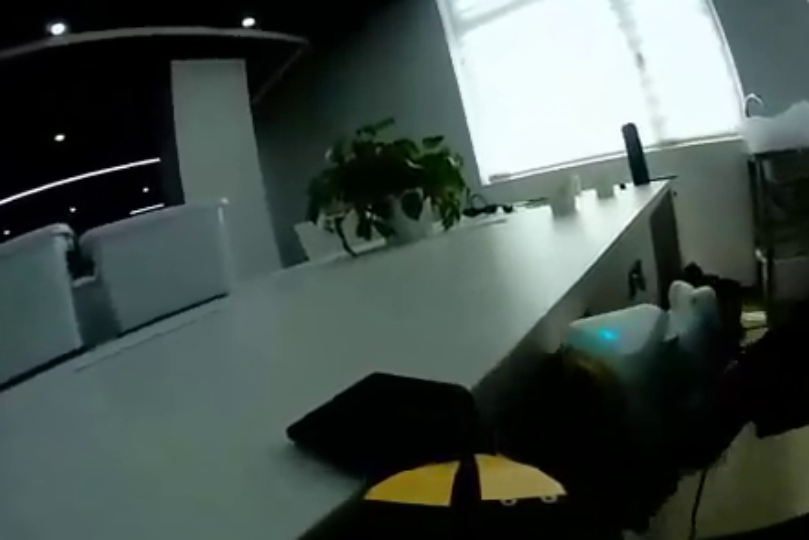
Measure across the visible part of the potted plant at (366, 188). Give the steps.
Physical size ~ 42.0 cm
Edges: (310, 206), (462, 158)
Size in pixels = sqrt((462 - 310)**2 + (206 - 158)**2) = 159 px
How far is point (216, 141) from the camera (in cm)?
249.2
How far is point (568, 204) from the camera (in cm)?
77.4
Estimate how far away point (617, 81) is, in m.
1.897
